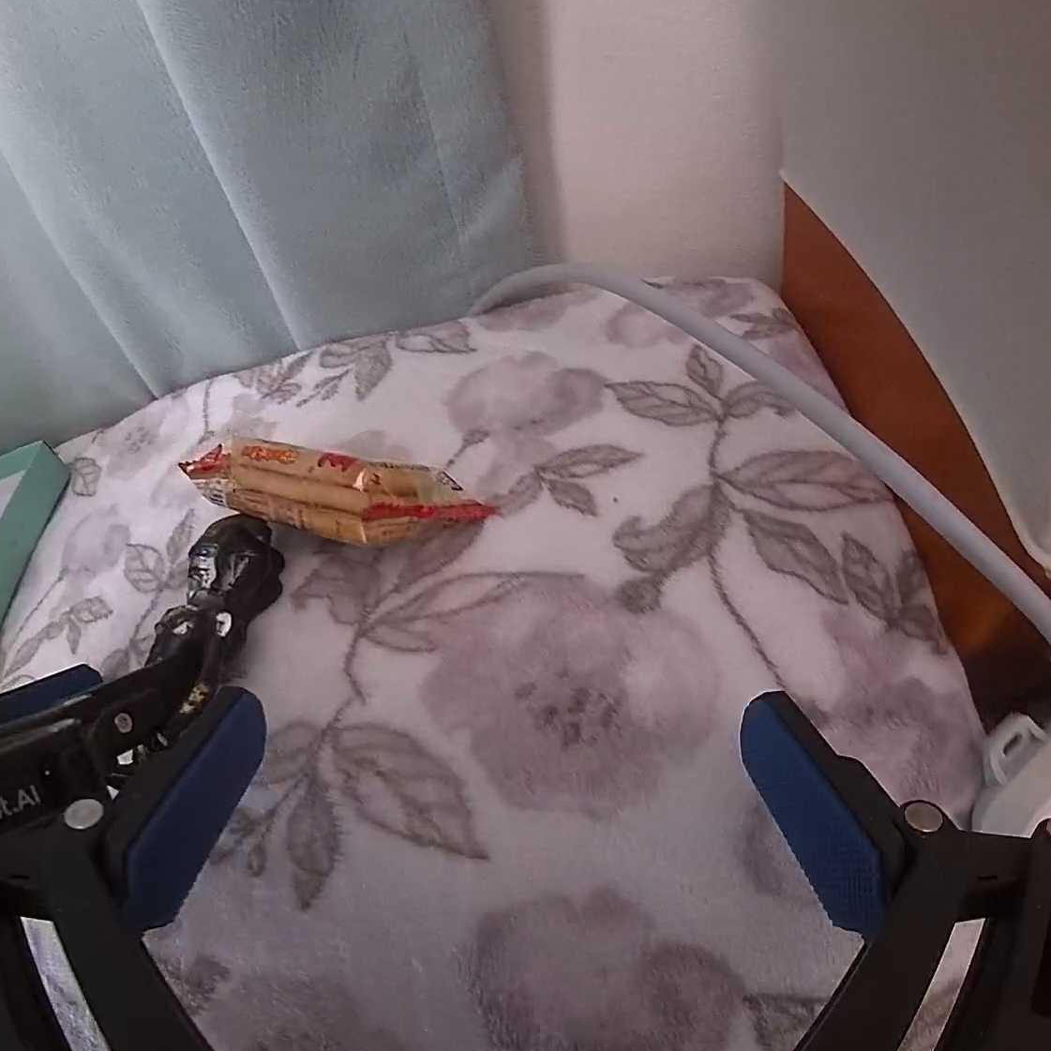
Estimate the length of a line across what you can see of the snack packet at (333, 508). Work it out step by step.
True span: about 2.4 cm
Endpoints: (329, 538), (343, 454)
Apparent span = sqrt((343 - 329)^2 + (538 - 454)^2) = 85 px
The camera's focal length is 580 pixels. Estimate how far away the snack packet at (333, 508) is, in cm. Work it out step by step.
Distance from the camera = focal length * true span / apparent span = 580 * 2.4 / 85 = 16.4 cm
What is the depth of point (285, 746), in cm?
13.6
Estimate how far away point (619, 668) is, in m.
0.129
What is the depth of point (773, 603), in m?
0.128
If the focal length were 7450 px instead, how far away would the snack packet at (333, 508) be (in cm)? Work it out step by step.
Distance from the camera = focal length * true span / apparent span = 7450 * 2.4 / 85 = 210.4 cm
